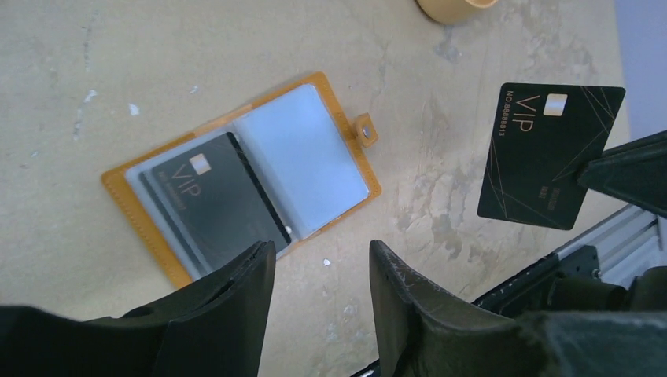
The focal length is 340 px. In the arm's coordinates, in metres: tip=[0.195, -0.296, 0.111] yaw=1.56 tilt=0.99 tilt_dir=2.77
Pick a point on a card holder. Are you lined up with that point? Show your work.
Card holder: pixel (302, 143)
Spot straight below the gripper: (258, 235)
Gap right in the picture ≈ 0.024 m
Gap up in the picture ≈ 0.064 m
Picture right, in the arm's axes = (cos(yaw), sin(yaw)) = (cos(1.56), sin(1.56)) = (0.011, 1.000)
Picture up, in the arm's axes = (-sin(yaw), cos(yaw)) = (-1.000, 0.011)
Move = gap right × picture right + gap up × picture up = 0.024 × (0.011, 1.000) + 0.064 × (-1.000, 0.011) = (-0.064, 0.025) m
Target = tip + move = (0.195, -0.296) + (-0.064, 0.025) = (0.131, -0.271) m
Length of the move = √((-0.064)² + 0.025²) = 0.069 m
Lined up (within 0.02 m)? 0.069 ≥ 0.02, so no
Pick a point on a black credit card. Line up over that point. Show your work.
Black credit card: pixel (554, 118)
Spot straight below the gripper: (258, 235)
Gap right in the picture ≈ 0.112 m
Gap up in the picture ≈ 0.065 m
Picture right, in the arm's axes = (cos(yaw), sin(yaw)) = (cos(1.56), sin(1.56)) = (0.011, 1.000)
Picture up, in the arm's axes = (-sin(yaw), cos(yaw)) = (-1.000, 0.011)
Move = gap right × picture right + gap up × picture up = 0.112 × (0.011, 1.000) + 0.065 × (-1.000, 0.011) = (-0.064, 0.113) m
Target = tip + move = (0.195, -0.296) + (-0.064, 0.113) = (0.131, -0.183) m
Length of the move = √((-0.064)² + 0.113²) = 0.130 m
Lined up to begin with (within 0.02 m)? 0.130 ≥ 0.02, so no
